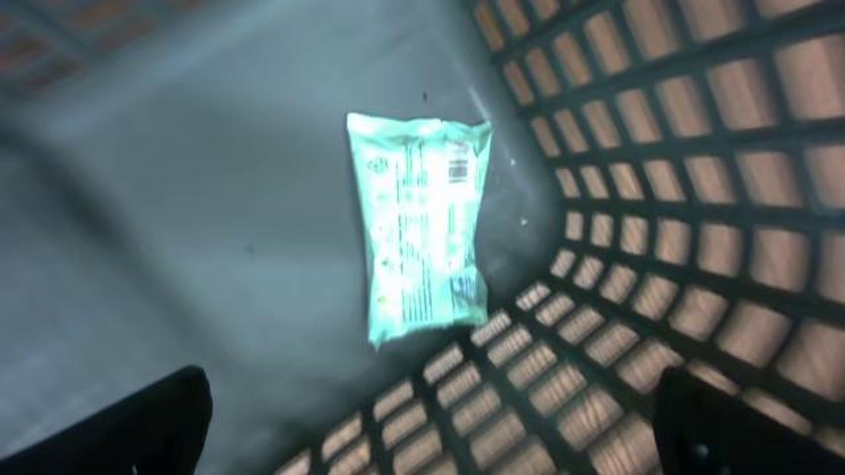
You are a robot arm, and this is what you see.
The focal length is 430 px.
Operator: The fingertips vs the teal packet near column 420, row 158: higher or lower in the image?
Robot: Lower.
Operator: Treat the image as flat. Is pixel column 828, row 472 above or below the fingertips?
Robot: Below.
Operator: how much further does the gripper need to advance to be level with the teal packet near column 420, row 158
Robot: 0.168 m.
